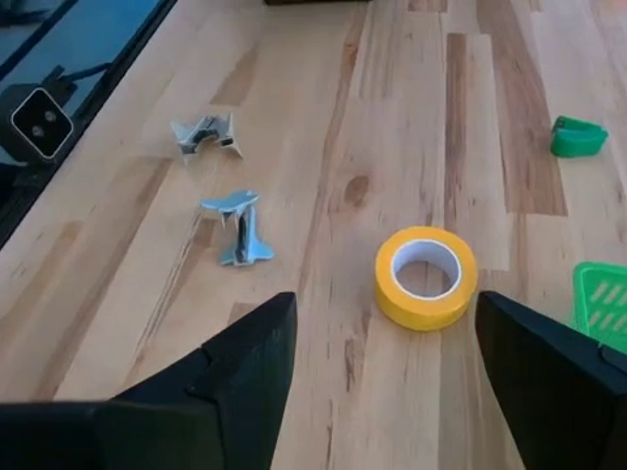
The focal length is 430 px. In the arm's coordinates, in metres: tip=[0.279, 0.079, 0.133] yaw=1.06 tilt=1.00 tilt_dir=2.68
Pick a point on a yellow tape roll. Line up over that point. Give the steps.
Yellow tape roll: at (418, 243)
Going straight down, the gripper lands at: (393, 434)
Offset right in the image ≈ 0.022 m
Offset up in the image ≈ 0.106 m
Image right, in the arm's axes = (cos(yaw), sin(yaw)) = (cos(1.06), sin(1.06)) = (0.489, 0.872)
Image up, in the arm's axes = (-sin(yaw), cos(yaw)) = (-0.872, 0.489)
Move = offset right × image right + offset up × image up = 0.022 × (0.489, 0.872) + 0.106 × (-0.872, 0.489) = (-0.082, 0.071) m
Goal = tip + move = (0.279, 0.079) + (-0.082, 0.071) = (0.197, 0.150) m
Length of the move = √((-0.082)² + 0.071²) = 0.108 m
Lined up to begin with (within 0.02 m)? 0.108 ≥ 0.02, so no
